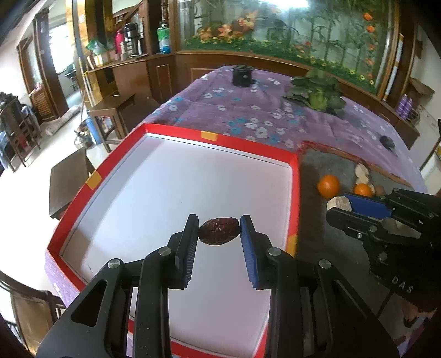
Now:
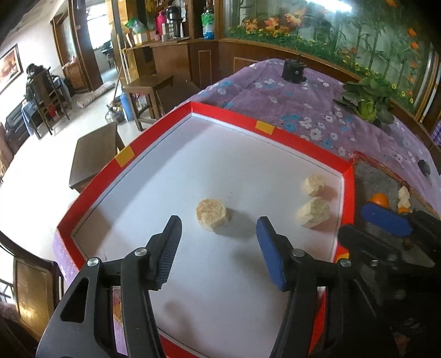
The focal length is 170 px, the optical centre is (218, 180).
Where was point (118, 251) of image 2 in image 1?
[99, 259]
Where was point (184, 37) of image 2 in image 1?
[142, 54]
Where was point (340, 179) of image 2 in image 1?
[289, 169]
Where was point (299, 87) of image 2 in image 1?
[248, 91]
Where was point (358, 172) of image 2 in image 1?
[307, 160]
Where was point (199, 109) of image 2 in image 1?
[152, 129]
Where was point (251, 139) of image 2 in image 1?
[198, 148]
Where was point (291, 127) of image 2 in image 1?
[237, 131]
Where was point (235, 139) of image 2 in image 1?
[184, 150]
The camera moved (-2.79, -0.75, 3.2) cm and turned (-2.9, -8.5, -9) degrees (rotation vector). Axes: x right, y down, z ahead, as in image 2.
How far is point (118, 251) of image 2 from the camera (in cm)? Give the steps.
Same point in image 1: (99, 259)
Lens distortion: too large to triangulate
Depth ≈ 13.5 cm
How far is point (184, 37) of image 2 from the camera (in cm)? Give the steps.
Same point in image 1: (142, 54)
Lens distortion: too large to triangulate
Depth ≈ 108.9 cm
